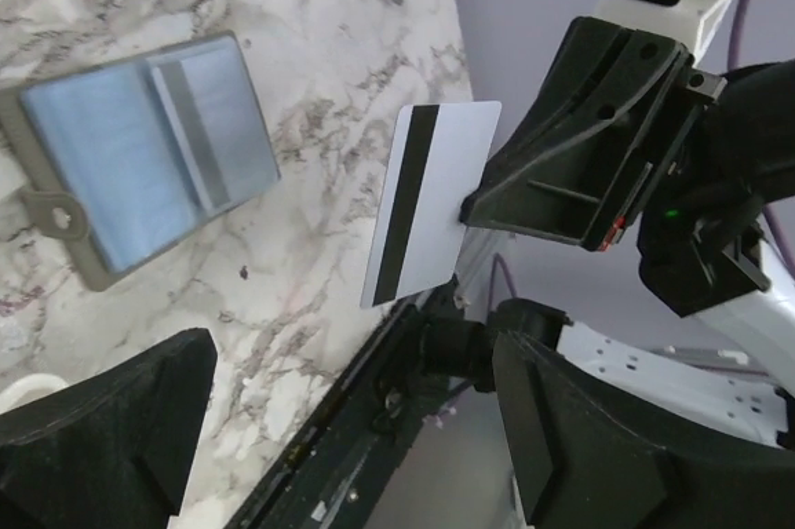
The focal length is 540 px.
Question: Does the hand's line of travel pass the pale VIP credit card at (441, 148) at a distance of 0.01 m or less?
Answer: no

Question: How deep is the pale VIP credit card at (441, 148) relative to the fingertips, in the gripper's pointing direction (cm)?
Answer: 8.4 cm

